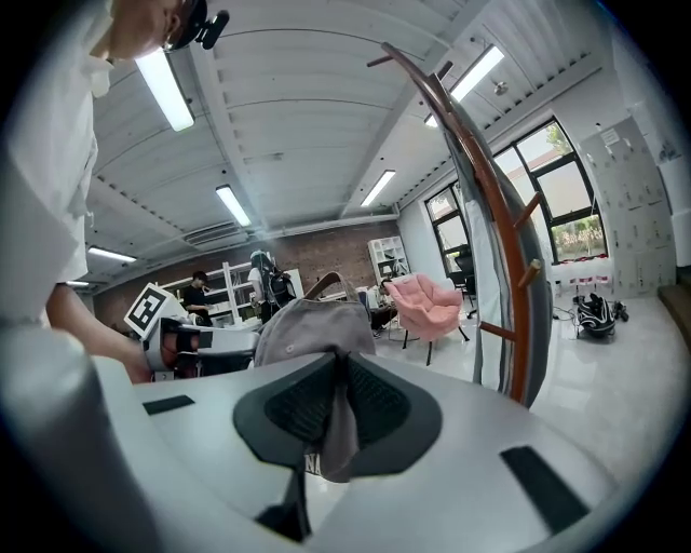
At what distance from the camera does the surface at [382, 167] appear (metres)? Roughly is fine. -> approximately 2.76 metres
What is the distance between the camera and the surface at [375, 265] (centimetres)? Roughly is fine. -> approximately 442 centimetres
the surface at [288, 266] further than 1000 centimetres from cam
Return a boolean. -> false
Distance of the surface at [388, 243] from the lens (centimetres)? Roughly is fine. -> approximately 456 centimetres
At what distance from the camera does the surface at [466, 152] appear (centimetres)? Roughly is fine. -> approximately 25 centimetres
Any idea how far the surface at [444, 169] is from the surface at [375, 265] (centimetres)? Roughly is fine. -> approximately 289 centimetres
